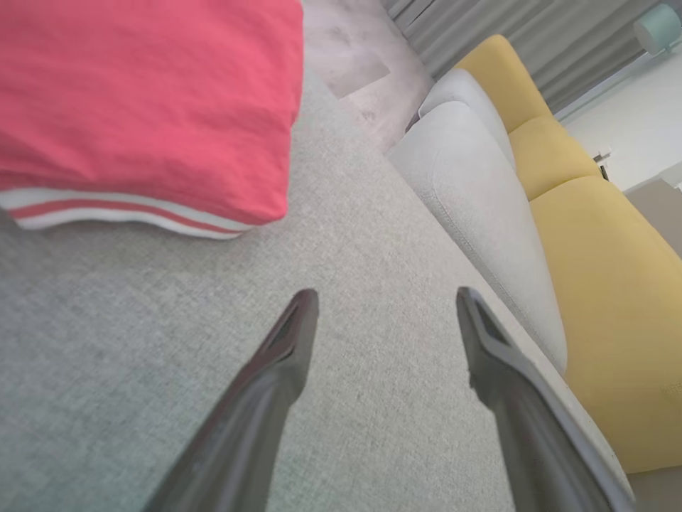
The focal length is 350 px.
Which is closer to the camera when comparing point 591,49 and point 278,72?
point 278,72

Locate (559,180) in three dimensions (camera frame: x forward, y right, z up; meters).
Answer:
(1.498, 1.006, 0.353)

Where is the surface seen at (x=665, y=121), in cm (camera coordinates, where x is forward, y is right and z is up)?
(172.4, 182.1, 77.2)

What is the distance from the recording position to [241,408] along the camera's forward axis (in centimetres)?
6.9

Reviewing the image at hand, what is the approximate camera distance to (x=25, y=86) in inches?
4.05

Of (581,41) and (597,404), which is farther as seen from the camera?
(581,41)

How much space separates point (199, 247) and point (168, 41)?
0.077 metres

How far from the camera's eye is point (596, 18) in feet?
8.535

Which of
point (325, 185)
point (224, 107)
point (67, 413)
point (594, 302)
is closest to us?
point (67, 413)

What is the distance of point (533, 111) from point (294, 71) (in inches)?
108.48

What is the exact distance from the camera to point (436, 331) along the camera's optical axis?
0.256 metres

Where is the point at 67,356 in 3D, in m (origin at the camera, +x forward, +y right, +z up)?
(0.114, -0.084, -0.031)

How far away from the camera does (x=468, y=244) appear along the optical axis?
596 millimetres

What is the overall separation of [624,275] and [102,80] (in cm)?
113.1

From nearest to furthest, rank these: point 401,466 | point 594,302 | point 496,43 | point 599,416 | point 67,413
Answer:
point 67,413 → point 401,466 → point 599,416 → point 594,302 → point 496,43

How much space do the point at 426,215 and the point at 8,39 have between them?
0.341 metres

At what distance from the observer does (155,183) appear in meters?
0.126

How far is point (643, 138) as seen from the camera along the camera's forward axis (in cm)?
176.9

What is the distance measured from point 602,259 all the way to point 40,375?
1221mm

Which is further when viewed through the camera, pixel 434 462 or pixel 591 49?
pixel 591 49

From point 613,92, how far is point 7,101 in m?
3.487

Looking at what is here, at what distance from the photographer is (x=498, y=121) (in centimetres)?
202.1

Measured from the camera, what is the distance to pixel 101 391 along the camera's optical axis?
0.377 feet
